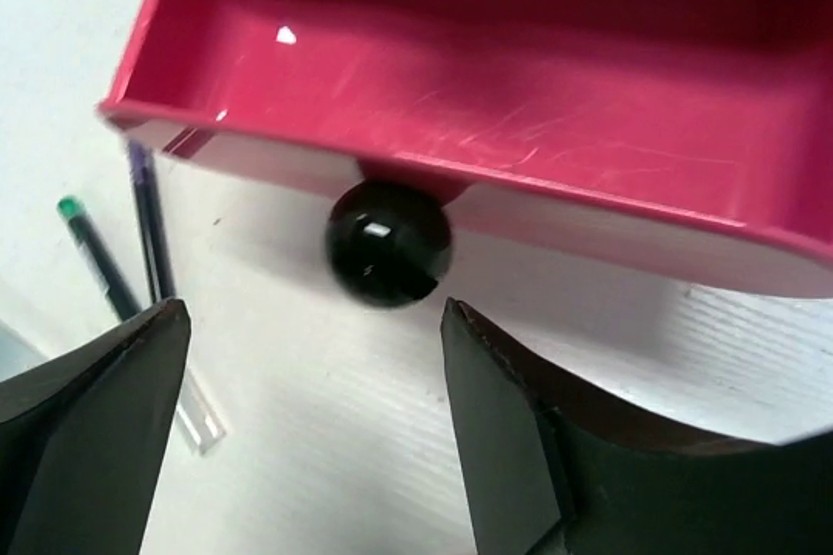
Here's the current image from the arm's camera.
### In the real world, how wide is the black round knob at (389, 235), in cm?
2.8 cm

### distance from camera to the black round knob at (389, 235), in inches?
5.2 in

